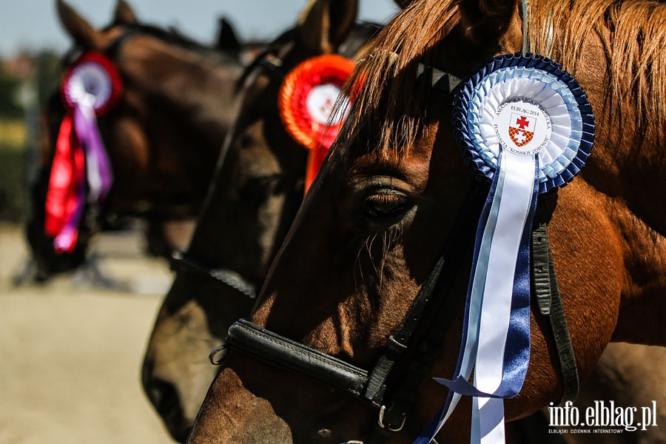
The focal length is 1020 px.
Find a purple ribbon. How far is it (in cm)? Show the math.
Location: (93, 152)
Endpoints: (81, 104), (103, 197)
Span in pixels = sqrt((103 - 81)^2 + (197 - 104)^2) = 96 px
Physical span: about 19.2 cm
Depth = focal length * physical span / span in pixels = 1020 * 19.2 / 96 = 204.0 cm
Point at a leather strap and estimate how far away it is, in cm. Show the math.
Location: (553, 311)
Endpoints: (538, 225), (573, 399)
Span in pixels = sqrt((573 - 538)^2 + (399 - 225)^2) = 177 px
Physical span: about 19.1 cm
Depth = focal length * physical span / span in pixels = 1020 * 19.1 / 177 = 110.1 cm
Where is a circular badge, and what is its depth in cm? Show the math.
Location: (524, 117)
Endpoints: (456, 93), (592, 142)
Span in pixels = sqrt((592 - 456)^2 + (142 - 93)^2) = 145 px
Physical span: about 15.5 cm
Depth = focal length * physical span / span in pixels = 1020 * 15.5 / 145 = 109.0 cm
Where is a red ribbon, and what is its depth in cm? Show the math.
Location: (65, 188)
Endpoints: (61, 251), (69, 111)
Span in pixels = sqrt((69 - 61)^2 + (251 - 111)^2) = 140 px
Physical span: about 29.1 cm
Depth = focal length * physical span / span in pixels = 1020 * 29.1 / 140 = 212.0 cm
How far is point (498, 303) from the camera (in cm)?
108.7
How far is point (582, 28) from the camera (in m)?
1.13
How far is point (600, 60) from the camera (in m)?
1.12
